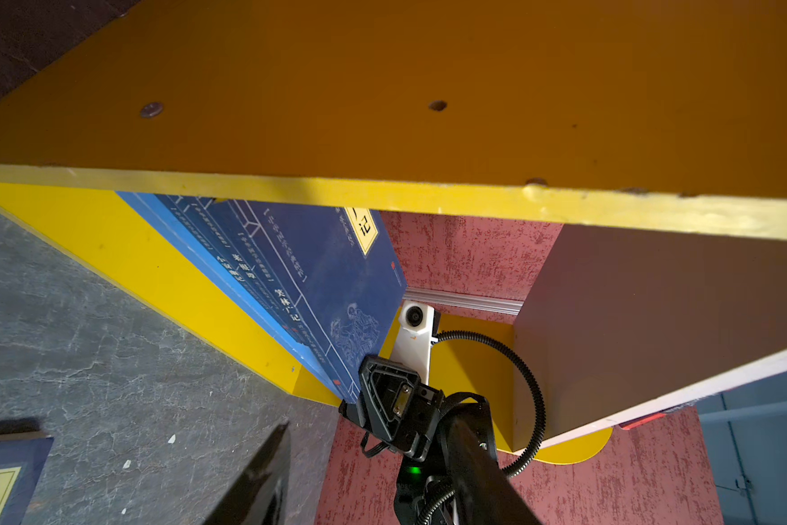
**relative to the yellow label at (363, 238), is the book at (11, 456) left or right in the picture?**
left

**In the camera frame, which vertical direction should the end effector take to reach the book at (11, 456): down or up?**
down

